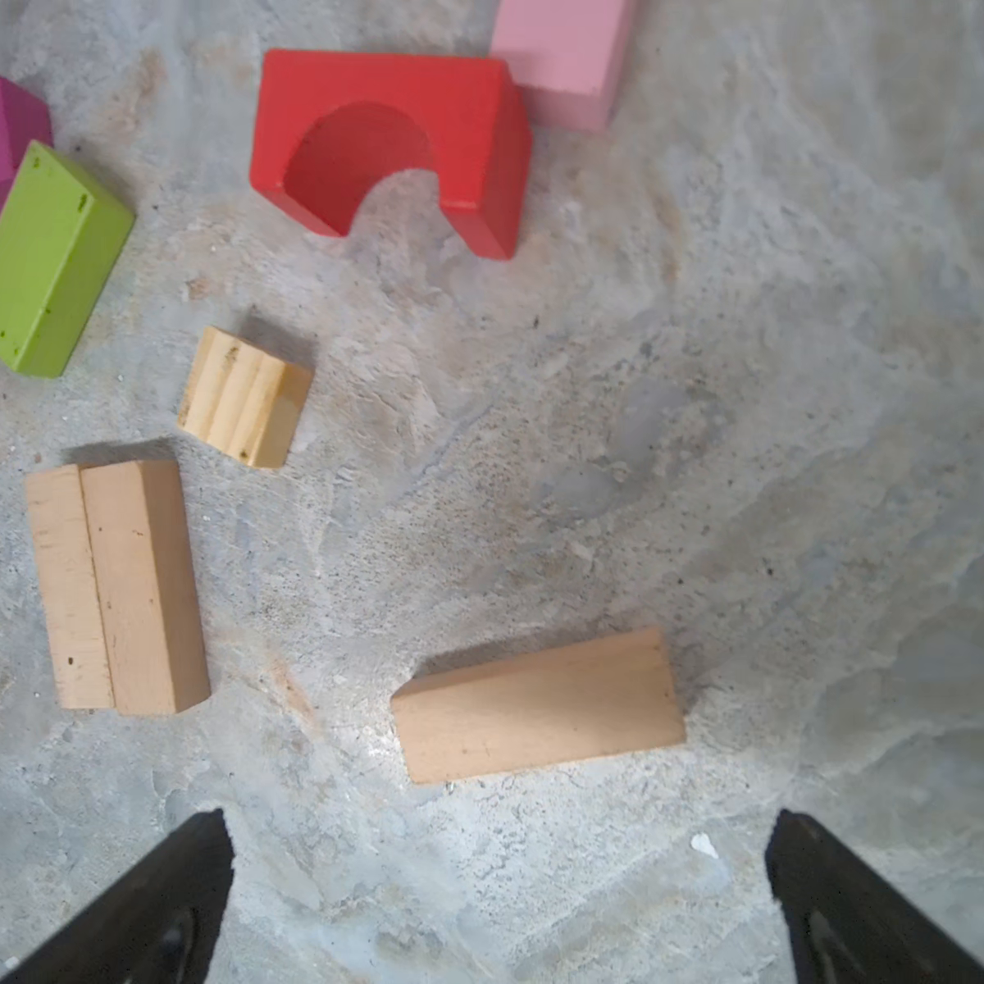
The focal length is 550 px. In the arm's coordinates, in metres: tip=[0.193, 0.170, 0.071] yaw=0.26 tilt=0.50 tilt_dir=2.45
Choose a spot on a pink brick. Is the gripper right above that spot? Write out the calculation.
Pink brick: at (560, 51)
Spot straight below the gripper: (550, 726)
Gap right in the picture ≈ 0.004 m
Gap up in the picture ≈ 0.150 m
Picture right, in the arm's axes = (cos(yaw), sin(yaw)) = (cos(0.26), sin(0.26)) = (0.966, 0.257)
Picture up, in the arm's axes = (-sin(yaw), cos(yaw)) = (-0.257, 0.966)
Move = gap right × picture right + gap up × picture up = 0.004 × (0.966, 0.257) + 0.150 × (-0.257, 0.966) = (-0.035, 0.146) m
New position = tip + move = (0.193, 0.170) + (-0.035, 0.146) = (0.158, 0.316) m
Distance to move = √((-0.035)² + 0.146²) = 0.150 m
Lined up (within 0.02 m)? 0.150 ≥ 0.02, so no
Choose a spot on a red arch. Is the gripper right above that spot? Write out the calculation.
Red arch: at (394, 145)
Spot straight below the gripper: (550, 726)
Gap right in the picture ≈ -0.040 m
Gap up in the picture ≈ 0.139 m
Picture right, in the arm's axes = (cos(yaw), sin(yaw)) = (cos(0.26), sin(0.26)) = (0.966, 0.257)
Picture up, in the arm's axes = (-sin(yaw), cos(yaw)) = (-0.257, 0.966)
Move = gap right × picture right + gap up × picture up = -0.040 × (0.966, 0.257) + 0.139 × (-0.257, 0.966) = (-0.074, 0.124) m
New position = tip + move = (0.193, 0.170) + (-0.074, 0.124) = (0.119, 0.294) m
Distance to move = √((-0.074)² + 0.124²) = 0.144 m
Lined up (within 0.02 m)? 0.144 ≥ 0.02, so no
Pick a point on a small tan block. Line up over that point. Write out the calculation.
Small tan block: at (244, 398)
Spot straight below the gripper: (550, 726)
Gap right in the picture ≈ -0.087 m
Gap up in the picture ≈ 0.081 m
Picture right, in the arm's axes = (cos(yaw), sin(yaw)) = (cos(0.26), sin(0.26)) = (0.966, 0.257)
Picture up, in the arm's axes = (-sin(yaw), cos(yaw)) = (-0.257, 0.966)
Move = gap right × picture right + gap up × picture up = -0.087 × (0.966, 0.257) + 0.081 × (-0.257, 0.966) = (-0.105, 0.056) m
New position = tip + move = (0.193, 0.170) + (-0.105, 0.056) = (0.088, 0.226) m
Distance to move = √((-0.105)² + 0.056²) = 0.119 m
Lined up already (within 0.02 m)? 0.119 ≥ 0.02, so no
